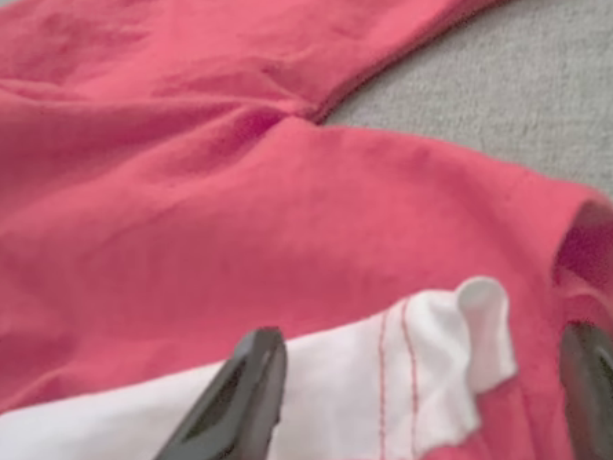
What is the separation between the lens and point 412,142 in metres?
0.136

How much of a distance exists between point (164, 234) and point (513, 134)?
78 mm

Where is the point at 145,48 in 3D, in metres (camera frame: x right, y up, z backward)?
(-0.052, 0.059, -0.240)

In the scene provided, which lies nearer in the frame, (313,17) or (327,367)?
(327,367)

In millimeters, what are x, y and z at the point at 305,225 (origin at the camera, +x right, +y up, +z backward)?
(0, 1, -136)

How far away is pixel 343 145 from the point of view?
146 mm

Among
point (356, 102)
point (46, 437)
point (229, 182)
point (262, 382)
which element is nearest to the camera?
point (262, 382)

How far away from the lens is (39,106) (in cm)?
16.9

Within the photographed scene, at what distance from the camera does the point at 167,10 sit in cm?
25.5

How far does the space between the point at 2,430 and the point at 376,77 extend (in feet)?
0.404

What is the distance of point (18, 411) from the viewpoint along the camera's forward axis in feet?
0.426

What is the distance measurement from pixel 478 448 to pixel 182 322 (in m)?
0.073

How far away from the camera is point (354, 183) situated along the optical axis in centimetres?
13.9

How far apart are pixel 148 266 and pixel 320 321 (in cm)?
4.0

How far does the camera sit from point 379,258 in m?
0.126

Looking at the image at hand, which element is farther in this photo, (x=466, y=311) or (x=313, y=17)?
(x=313, y=17)

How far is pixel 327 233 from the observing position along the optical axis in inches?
5.24

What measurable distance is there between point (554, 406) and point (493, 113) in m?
0.083

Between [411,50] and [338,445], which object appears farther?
[411,50]

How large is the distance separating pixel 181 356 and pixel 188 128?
5.9 centimetres

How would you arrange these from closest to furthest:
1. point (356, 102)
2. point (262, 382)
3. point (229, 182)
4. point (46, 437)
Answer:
point (262, 382) < point (46, 437) < point (229, 182) < point (356, 102)

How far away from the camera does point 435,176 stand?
0.130 m

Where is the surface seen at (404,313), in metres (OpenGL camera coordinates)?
(0.015, -0.013, -0.105)
